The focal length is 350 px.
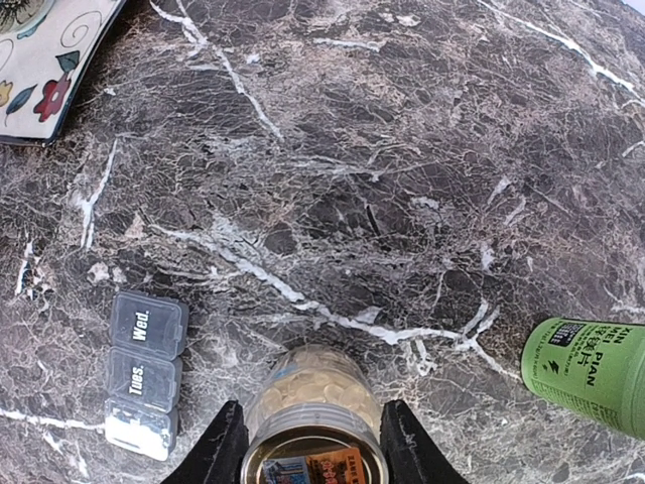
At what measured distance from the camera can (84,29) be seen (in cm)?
18.8

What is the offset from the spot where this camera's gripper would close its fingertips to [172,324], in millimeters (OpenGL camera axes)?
(-66, 14, -57)

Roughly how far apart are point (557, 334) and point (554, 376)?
2.3cm

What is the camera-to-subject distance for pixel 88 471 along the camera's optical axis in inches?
6.31

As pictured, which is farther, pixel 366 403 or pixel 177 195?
pixel 177 195

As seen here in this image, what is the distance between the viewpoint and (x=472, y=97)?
0.623ft

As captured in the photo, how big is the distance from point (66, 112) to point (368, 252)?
207 mm

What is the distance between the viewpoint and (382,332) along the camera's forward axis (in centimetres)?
17.3

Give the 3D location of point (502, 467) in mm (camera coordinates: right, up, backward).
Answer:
(117, -139, -160)

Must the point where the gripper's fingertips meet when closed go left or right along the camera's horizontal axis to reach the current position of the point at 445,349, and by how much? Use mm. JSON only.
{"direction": "right", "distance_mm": 71}

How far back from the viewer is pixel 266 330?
0.173 meters

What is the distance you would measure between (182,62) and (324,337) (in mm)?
191

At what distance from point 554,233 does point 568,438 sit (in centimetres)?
13.9

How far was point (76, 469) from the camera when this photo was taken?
0.525 ft

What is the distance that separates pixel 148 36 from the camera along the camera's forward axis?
0.198 m

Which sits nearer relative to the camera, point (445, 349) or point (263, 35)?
point (445, 349)

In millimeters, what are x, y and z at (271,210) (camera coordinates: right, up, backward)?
(-22, 17, -181)

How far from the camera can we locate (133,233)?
7.09 inches

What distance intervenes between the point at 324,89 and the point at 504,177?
0.120 meters

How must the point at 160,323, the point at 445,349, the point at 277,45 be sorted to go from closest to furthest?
the point at 160,323 → the point at 445,349 → the point at 277,45

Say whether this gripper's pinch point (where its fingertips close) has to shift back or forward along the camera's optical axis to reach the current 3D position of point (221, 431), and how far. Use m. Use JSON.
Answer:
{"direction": "back", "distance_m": 0.018}

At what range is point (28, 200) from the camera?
0.184 m

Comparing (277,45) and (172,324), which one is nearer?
(172,324)

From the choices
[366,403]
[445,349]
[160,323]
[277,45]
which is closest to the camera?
[366,403]

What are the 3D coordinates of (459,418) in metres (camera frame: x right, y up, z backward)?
(0.082, -0.099, -0.166)

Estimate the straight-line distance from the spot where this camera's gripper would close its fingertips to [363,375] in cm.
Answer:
7.7

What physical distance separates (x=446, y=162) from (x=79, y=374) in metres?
0.255
